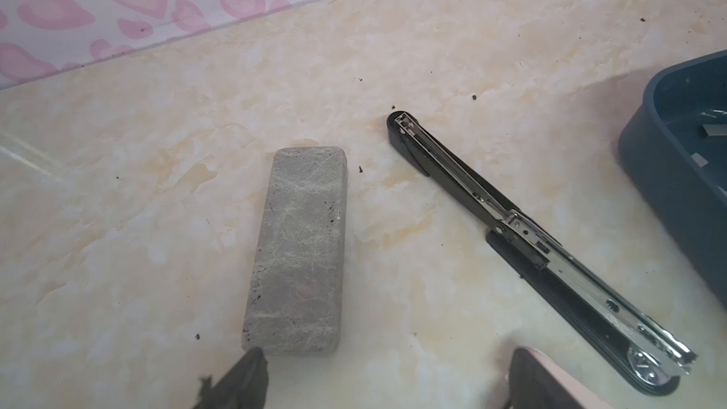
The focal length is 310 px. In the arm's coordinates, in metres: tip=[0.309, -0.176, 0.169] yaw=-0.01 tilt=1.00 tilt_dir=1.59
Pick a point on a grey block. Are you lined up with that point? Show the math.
Grey block: pixel (297, 246)
Where the gripper would land if lowered straight down: (393, 378)
Error right in the picture ≈ -0.072 m
Error up in the picture ≈ 0.084 m
Picture right, in the arm's axes = (cos(yaw), sin(yaw)) = (cos(-0.01), sin(-0.01)) = (1.000, -0.010)
Picture up, in the arm's axes = (-sin(yaw), cos(yaw)) = (0.010, 1.000)
Move = error right * picture right + error up * picture up = -0.072 * (1.000, -0.010) + 0.084 * (0.010, 1.000) = (-0.071, 0.085) m
New position = tip + move = (0.309, -0.176) + (-0.071, 0.085) = (0.238, -0.091) m
Distance to move = sqrt((-0.071)^2 + 0.085^2) = 0.111 m
Lined up (within 0.02 m)? 0.111 >= 0.02, so no
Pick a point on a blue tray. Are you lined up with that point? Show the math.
Blue tray: pixel (677, 206)
Where the gripper would land if lowered straight down: (393, 378)
Error right in the picture ≈ 0.228 m
Error up in the picture ≈ 0.106 m
Picture right, in the arm's axes = (cos(yaw), sin(yaw)) = (cos(-0.01), sin(-0.01)) = (1.000, -0.010)
Picture up, in the arm's axes = (-sin(yaw), cos(yaw)) = (0.010, 1.000)
Move = error right * picture right + error up * picture up = 0.228 * (1.000, -0.010) + 0.106 * (0.010, 1.000) = (0.229, 0.104) m
New position = tip + move = (0.309, -0.176) + (0.229, 0.104) = (0.538, -0.072) m
Distance to move = sqrt(0.229^2 + 0.104^2) = 0.252 m
Lined up (within 0.02 m)? 0.252 >= 0.02, so no
